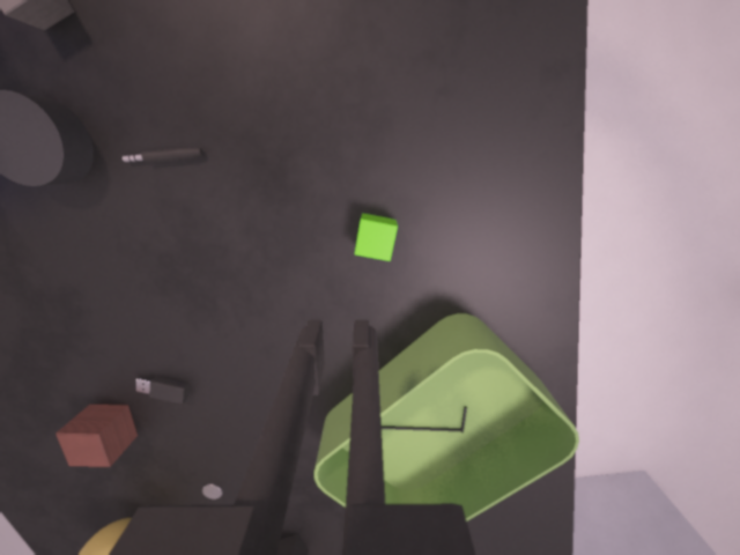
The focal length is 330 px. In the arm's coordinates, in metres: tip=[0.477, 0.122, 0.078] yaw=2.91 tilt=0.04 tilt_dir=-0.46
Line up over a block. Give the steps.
Block: pixel (376, 237)
Where the gripper would land: (359, 251)
Error right in the picture ≈ 0.013 m
Error up in the picture ≈ 0.015 m
Picture right, in the arm's axes = (cos(yaw), sin(yaw)) = (cos(2.91), sin(2.91)) = (-0.973, 0.230)
Picture up, in the arm's axes = (-sin(yaw), cos(yaw)) = (-0.230, -0.973)
Move = error right × picture right + error up × picture up = 0.013 × (-0.973, 0.230) + 0.015 × (-0.230, -0.973) = (-0.016, -0.012) m
Target = tip + move = (0.477, 0.122) + (-0.016, -0.012) = (0.461, 0.110) m
Distance to move = √((-0.016)² + (-0.012)²) = 0.02000 m
Lined up before the move (within 0.02 m)? 0.02000 ≥ 0.02, so no
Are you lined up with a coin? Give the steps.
Coin: pixel (212, 490)
Where the gripper would land: (359, 251)
Error right in the picture ≈ -0.143 m
Error up in the picture ≈ -0.234 m
Picture right, in the arm's axes = (cos(yaw), sin(yaw)) = (cos(2.91), sin(2.91)) = (-0.973, 0.230)
Picture up, in the arm's axes = (-sin(yaw), cos(yaw)) = (-0.230, -0.973)
Move = error right × picture right + error up × picture up = -0.143 × (-0.973, 0.230) + (-0.234) × (-0.230, -0.973) = (0.193, 0.195) m
Target = tip + move = (0.477, 0.122) + (0.193, 0.195) = (0.670, 0.317) m
Distance to move = √(0.193² + 0.195²) = 0.274 m
Lined up (within 0.02 m)? 0.274 ≥ 0.02, so no
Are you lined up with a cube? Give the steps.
Cube: pixel (97, 435)
Where the gripper would land: (359, 251)
Error right in the picture ≈ -0.199 m
Error up in the picture ≈ -0.136 m
Picture right, in the arm's axes = (cos(yaw), sin(yaw)) = (cos(2.91), sin(2.91)) = (-0.973, 0.230)
Picture up, in the arm's axes = (-sin(yaw), cos(yaw)) = (-0.230, -0.973)
Move = error right × picture right + error up × picture up = -0.199 × (-0.973, 0.230) + (-0.136) × (-0.230, -0.973) = (0.225, 0.087) m
Target = tip + move = (0.477, 0.122) + (0.225, 0.087) = (0.702, 0.209) m
Distance to move = √(0.225² + 0.087²) = 0.241 m
Lined up (within 0.02 m)? 0.241 ≥ 0.02, so no
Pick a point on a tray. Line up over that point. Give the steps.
Tray: pixel (454, 460)
Where the gripper would land: (359, 251)
Error right in the picture ≈ 0.081 m
Error up in the picture ≈ -0.188 m
Picture right, in the arm's axes = (cos(yaw), sin(yaw)) = (cos(2.91), sin(2.91)) = (-0.973, 0.230)
Picture up, in the arm's axes = (-sin(yaw), cos(yaw)) = (-0.230, -0.973)
Move = error right × picture right + error up × picture up = 0.081 × (-0.973, 0.230) + (-0.188) × (-0.230, -0.973) = (-0.036, 0.202) m
Target = tip + move = (0.477, 0.122) + (-0.036, 0.202) = (0.441, 0.324) m
Distance to move = √((-0.036)² + 0.202²) = 0.205 m
Lined up before the move (within 0.02 m)? 0.205 ≥ 0.02, so no
